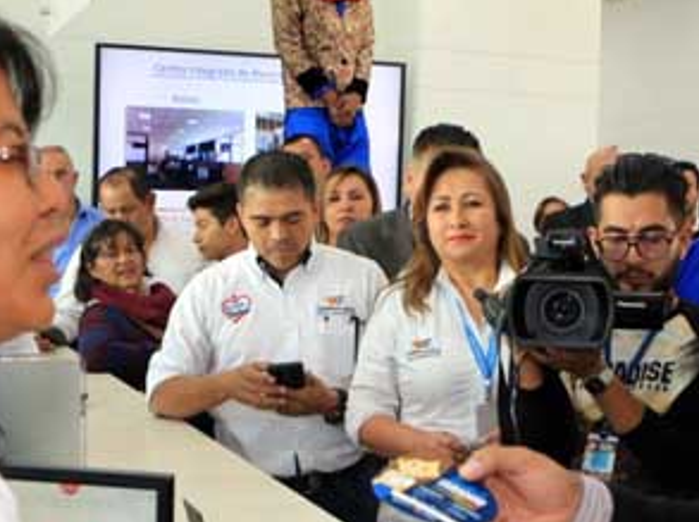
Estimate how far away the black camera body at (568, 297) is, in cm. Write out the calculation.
Endpoints: (536, 238), (654, 329)
True size ≈ 27.1 cm
Size in pixels = √((654 − 536)² + (329 − 238)²) = 149 px
Focal length ≈ 1350 px
Distance = focal length × true size ÷ size in pixels = 1350 × 27.1 ÷ 149 = 245.5 cm
